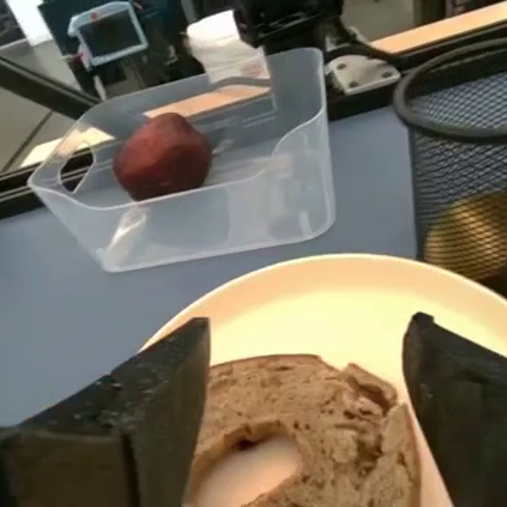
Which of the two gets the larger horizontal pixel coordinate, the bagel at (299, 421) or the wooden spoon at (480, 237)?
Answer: the wooden spoon
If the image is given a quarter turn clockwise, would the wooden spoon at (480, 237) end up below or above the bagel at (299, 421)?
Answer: below
